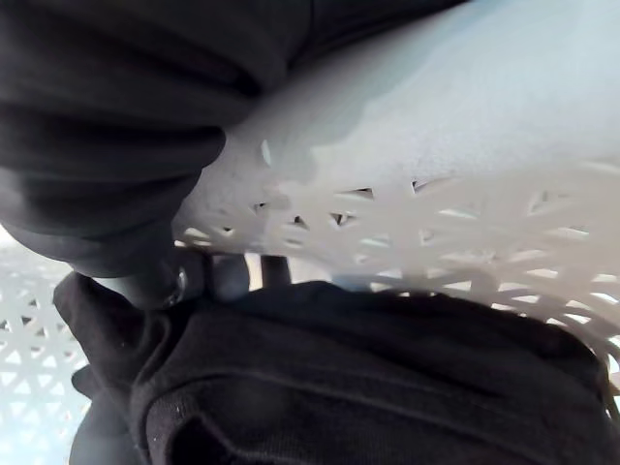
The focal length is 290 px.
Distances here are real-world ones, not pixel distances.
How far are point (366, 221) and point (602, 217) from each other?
0.164ft

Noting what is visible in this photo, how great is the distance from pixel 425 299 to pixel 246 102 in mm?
98

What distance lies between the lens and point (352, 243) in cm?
8.7

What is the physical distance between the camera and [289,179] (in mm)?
69

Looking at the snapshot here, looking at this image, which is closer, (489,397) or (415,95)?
(415,95)

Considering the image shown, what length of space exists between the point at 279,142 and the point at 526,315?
113 mm

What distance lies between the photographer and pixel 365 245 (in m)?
0.09

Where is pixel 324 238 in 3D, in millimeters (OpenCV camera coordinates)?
(7, -2, 88)

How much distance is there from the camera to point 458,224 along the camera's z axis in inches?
2.60

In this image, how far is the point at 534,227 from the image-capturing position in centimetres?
6.7

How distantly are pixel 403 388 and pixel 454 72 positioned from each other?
0.264 ft

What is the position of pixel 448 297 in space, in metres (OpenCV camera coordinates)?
(0.056, 0.021, 0.113)

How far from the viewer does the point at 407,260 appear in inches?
3.71

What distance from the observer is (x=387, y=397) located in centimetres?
8.4

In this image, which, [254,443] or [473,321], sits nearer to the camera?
[254,443]

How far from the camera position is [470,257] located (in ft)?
0.28
